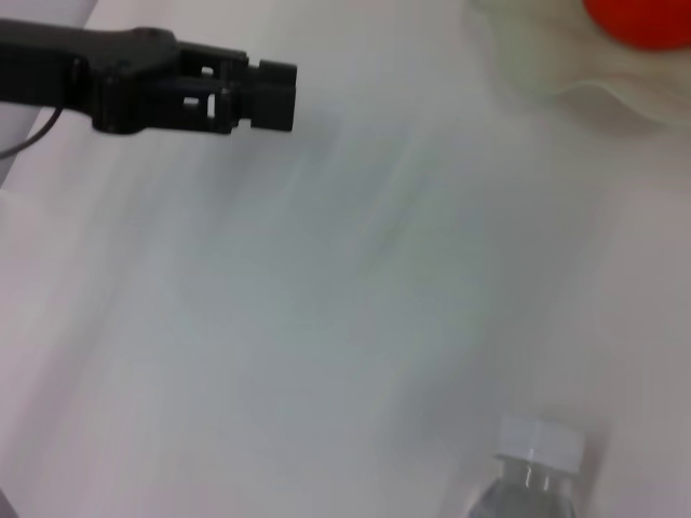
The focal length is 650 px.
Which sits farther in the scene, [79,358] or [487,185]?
[79,358]

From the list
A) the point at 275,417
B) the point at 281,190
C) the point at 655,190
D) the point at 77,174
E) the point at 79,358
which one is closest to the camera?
the point at 655,190

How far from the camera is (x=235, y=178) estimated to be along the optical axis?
47.9cm

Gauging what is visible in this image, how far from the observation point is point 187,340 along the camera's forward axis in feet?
1.49

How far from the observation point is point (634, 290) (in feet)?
0.96

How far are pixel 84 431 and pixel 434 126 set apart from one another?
1.095 ft

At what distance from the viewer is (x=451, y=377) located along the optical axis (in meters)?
0.33

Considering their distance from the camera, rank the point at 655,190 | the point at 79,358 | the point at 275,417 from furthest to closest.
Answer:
the point at 79,358 > the point at 275,417 > the point at 655,190

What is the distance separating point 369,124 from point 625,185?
0.552 feet

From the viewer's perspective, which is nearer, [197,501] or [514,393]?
[514,393]

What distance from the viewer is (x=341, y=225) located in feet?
1.33

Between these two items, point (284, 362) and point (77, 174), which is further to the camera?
point (77, 174)

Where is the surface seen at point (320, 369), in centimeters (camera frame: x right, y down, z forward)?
(-1.9, 6.3, 37.9)

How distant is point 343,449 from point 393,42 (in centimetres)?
25.8

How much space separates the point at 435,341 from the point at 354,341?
0.170 feet

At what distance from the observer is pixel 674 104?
1.006 feet

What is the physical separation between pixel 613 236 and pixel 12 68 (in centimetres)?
27.2

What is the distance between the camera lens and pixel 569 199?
323mm

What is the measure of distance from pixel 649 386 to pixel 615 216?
0.08 metres

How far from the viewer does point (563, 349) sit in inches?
11.88

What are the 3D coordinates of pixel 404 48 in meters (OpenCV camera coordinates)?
(0.033, -0.137, 0.422)

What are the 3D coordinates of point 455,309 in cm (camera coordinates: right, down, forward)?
(5.3, 2.5, 34.0)

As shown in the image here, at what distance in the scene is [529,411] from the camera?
0.30 meters
